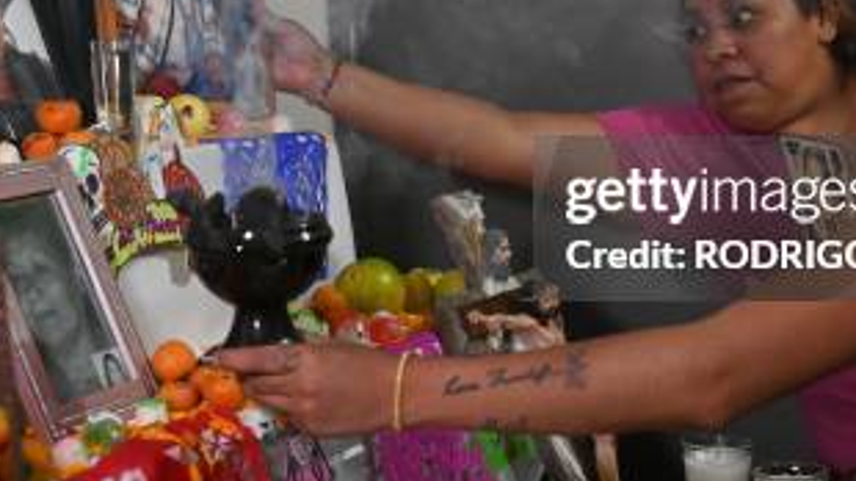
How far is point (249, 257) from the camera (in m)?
1.673
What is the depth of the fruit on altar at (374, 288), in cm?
209.0
